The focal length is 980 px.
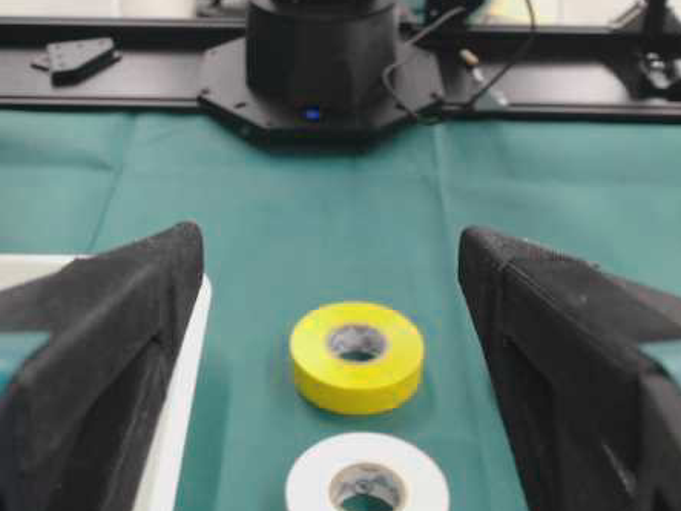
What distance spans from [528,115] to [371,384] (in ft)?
1.27

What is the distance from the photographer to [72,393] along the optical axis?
10.5cm

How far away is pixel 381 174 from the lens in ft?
2.45

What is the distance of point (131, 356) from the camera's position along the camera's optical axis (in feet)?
0.42

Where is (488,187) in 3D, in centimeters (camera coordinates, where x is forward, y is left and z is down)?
(73.7, -11.1, -5.1)

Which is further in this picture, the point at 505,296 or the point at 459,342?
the point at 459,342

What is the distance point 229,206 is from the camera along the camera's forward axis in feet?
2.31

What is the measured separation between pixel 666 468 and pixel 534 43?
0.91m

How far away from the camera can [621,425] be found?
0.323 ft

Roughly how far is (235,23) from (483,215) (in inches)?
14.86

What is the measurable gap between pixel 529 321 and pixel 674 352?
0.098ft

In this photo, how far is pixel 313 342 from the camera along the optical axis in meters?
0.55

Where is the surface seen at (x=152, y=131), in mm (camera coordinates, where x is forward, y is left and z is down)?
(797, 155, -102)

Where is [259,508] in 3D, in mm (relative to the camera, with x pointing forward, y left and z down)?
(477, 39, 122)

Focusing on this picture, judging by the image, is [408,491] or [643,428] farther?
[408,491]

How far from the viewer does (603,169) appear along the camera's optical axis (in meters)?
0.77

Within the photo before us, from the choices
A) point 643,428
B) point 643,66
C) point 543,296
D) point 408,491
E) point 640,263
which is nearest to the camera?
point 643,428

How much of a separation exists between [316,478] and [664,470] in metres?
0.39

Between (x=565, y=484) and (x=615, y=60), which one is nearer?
(x=565, y=484)

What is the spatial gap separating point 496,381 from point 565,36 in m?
0.86

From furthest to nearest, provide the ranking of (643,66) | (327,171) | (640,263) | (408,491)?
(643,66), (327,171), (640,263), (408,491)

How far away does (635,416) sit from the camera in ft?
0.31

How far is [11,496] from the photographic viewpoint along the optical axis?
9.1 centimetres
